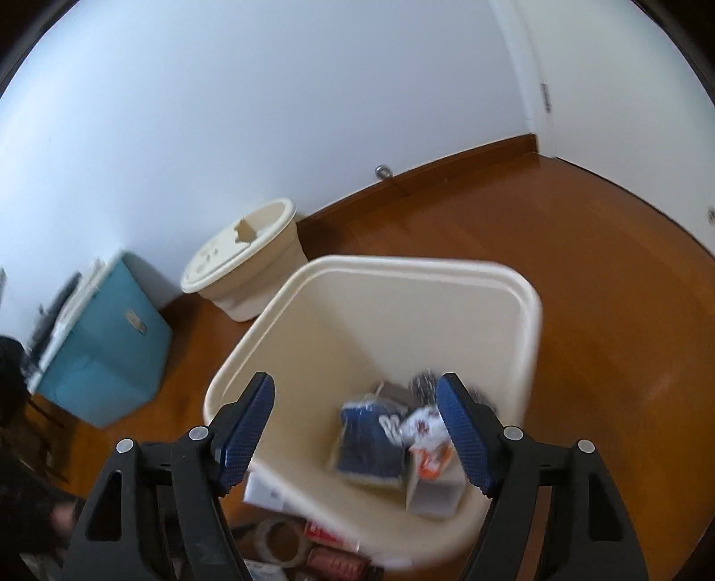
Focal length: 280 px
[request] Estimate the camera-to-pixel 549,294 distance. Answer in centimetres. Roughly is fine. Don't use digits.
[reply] forty-three centimetres
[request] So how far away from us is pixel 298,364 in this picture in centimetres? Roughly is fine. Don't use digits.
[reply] twenty-five centimetres
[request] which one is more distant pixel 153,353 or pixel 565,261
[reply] pixel 153,353
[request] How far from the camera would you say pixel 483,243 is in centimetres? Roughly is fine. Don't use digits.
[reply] fifty-nine centimetres
